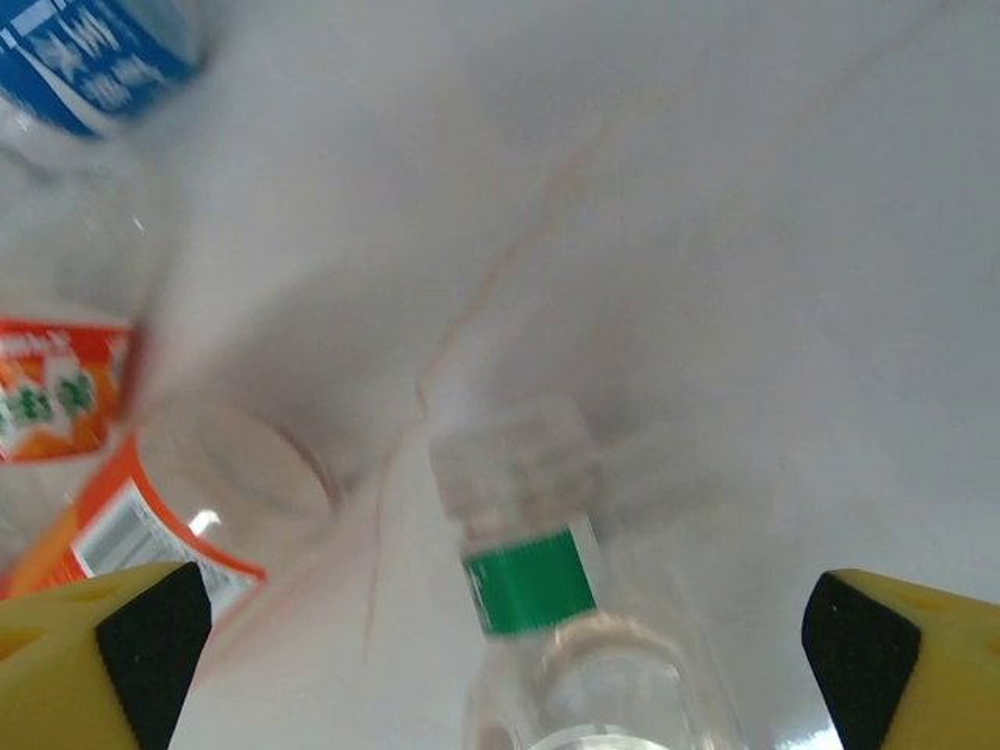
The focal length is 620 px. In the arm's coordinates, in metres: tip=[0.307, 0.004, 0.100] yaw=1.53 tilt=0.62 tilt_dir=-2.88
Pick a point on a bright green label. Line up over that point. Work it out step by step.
Bright green label: at (528, 586)
Going straight down, the gripper lands at: (541, 553)
Error right in the picture ≈ -0.003 m
Error up in the picture ≈ -0.007 m
Picture right, in the arm's axes = (cos(yaw), sin(yaw)) = (cos(1.53), sin(1.53)) = (0.041, 0.999)
Picture up, in the arm's axes = (-sin(yaw), cos(yaw)) = (-0.999, 0.041)
Move = error right × picture right + error up × picture up = -0.003 × (0.041, 0.999) + (-0.007) × (-0.999, 0.041) = (0.007, -0.003) m
New position = tip + move = (0.307, 0.004) + (0.007, -0.003) = (0.314, 0.001) m
Distance to move = √(0.007² + (-0.003)²) = 0.008 m
Already lined up (within 0.02 m)? 0.008 < 0.02, so yes
